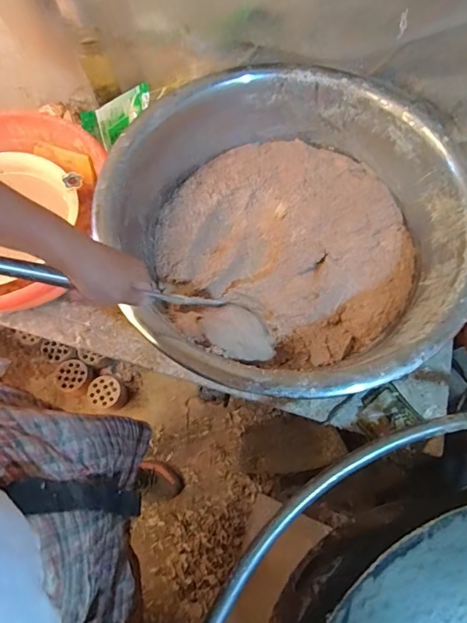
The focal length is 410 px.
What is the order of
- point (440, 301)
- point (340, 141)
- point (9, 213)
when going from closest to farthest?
point (9, 213) → point (440, 301) → point (340, 141)

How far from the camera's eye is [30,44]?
3.042 feet

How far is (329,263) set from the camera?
2.405ft

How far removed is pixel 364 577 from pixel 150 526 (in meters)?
0.940

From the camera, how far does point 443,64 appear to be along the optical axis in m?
0.669

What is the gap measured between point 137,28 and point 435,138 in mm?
591

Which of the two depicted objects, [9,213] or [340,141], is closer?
[9,213]

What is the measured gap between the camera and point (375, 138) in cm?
75.1

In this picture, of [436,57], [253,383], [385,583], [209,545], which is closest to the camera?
[385,583]

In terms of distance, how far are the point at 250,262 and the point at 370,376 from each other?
333 mm

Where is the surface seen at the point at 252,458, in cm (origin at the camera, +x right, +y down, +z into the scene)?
(5.4, 39.6, 112.9)

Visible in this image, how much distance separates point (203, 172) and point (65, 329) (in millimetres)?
390

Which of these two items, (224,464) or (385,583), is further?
(224,464)

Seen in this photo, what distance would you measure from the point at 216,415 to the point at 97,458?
0.784 metres

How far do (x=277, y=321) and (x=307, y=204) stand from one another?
240 mm

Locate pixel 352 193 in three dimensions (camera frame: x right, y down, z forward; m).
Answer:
(0.233, -0.231, 0.772)

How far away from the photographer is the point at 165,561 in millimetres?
1168

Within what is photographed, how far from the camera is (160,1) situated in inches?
27.18

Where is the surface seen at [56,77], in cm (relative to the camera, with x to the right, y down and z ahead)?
(-41.5, -55.2, 96.3)

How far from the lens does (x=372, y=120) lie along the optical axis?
2.409 feet

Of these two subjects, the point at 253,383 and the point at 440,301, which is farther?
the point at 440,301

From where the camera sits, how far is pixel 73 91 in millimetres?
966

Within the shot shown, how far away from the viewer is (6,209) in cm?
36.9
